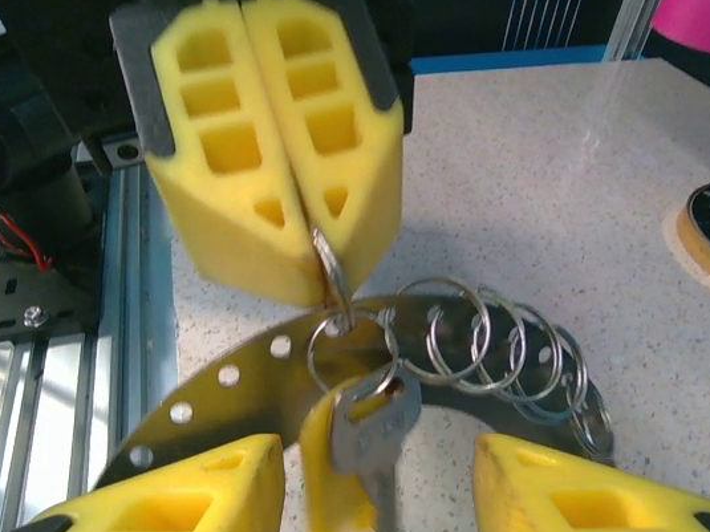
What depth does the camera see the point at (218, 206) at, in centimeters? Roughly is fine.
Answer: 9
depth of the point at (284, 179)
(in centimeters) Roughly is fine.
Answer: 10
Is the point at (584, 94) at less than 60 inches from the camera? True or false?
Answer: true
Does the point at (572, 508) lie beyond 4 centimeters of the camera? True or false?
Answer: true
